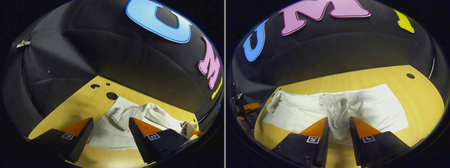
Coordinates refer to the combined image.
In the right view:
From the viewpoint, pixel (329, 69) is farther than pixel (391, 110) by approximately 9.4 in.
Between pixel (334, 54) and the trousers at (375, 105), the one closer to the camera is the trousers at (375, 105).
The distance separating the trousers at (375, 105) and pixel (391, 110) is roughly 2.2 in.
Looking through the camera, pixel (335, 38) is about 10.0 in away.
